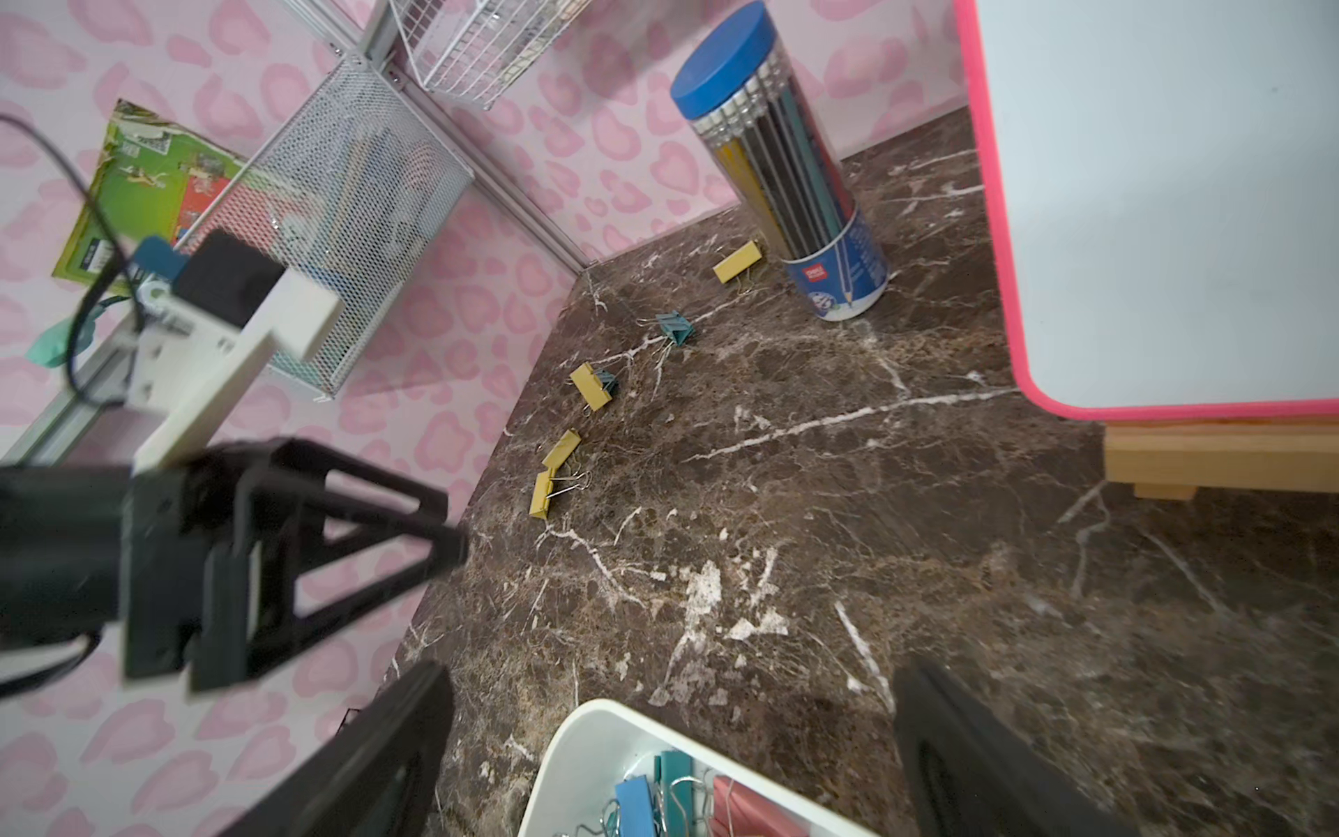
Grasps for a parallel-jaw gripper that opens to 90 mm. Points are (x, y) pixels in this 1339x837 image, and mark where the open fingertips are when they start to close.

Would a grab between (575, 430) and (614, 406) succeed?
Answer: No

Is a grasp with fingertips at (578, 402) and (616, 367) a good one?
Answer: Yes

